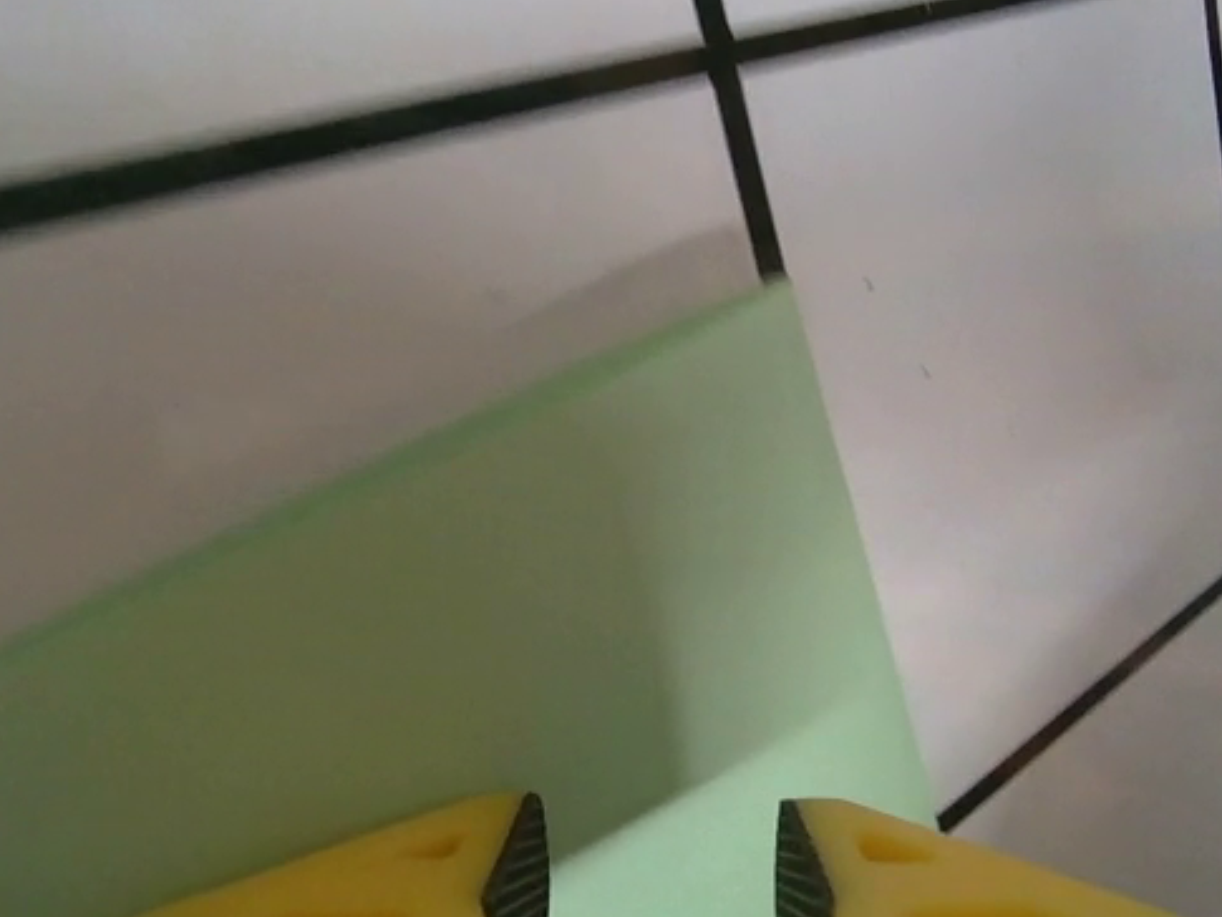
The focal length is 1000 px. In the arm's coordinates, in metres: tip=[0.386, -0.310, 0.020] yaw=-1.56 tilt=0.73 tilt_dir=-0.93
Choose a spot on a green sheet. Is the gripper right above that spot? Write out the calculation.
Green sheet: at (593, 598)
Spot straight below the gripper: (603, 808)
Offset right in the image ≈ -0.002 m
Offset up in the image ≈ 0.022 m
Image right, in the arm's axes = (cos(yaw), sin(yaw)) = (cos(-1.56), sin(-1.56)) = (0.011, -1.000)
Image up, in the arm's axes = (-sin(yaw), cos(yaw)) = (1.000, 0.011)
Move = offset right × image right + offset up × image up = -0.002 × (0.011, -1.000) + 0.022 × (1.000, 0.011) = (0.022, 0.002) m
Target = tip + move = (0.386, -0.310) + (0.022, 0.002) = (0.408, -0.308) m
Length of the move = √(0.022² + 0.002²) = 0.022 m
Lined up (within 0.02 m)? 0.022 ≥ 0.02, so no
